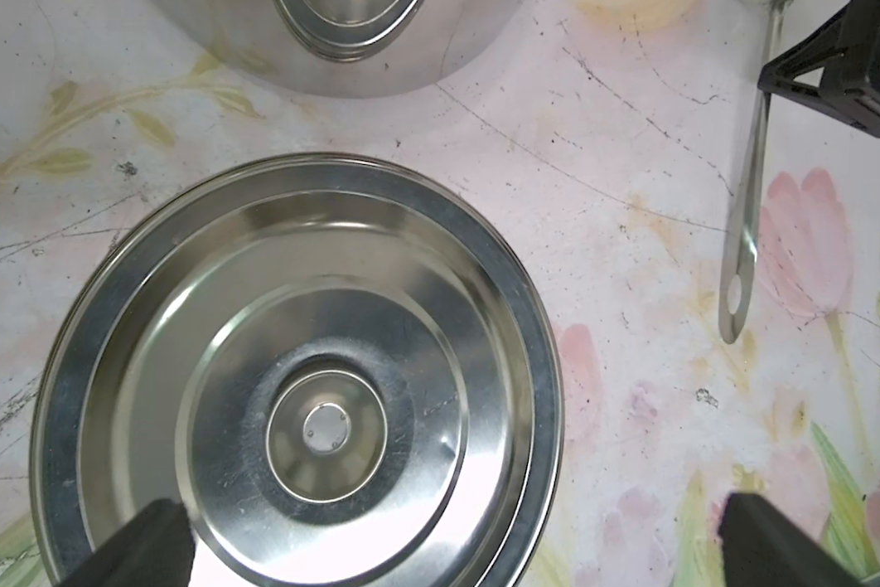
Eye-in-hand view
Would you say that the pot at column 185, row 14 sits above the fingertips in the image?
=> Yes.
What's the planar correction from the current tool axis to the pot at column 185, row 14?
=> Left: 13.0 cm, up: 4.6 cm.
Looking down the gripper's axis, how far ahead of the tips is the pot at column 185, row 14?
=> Around 21.8 cm.
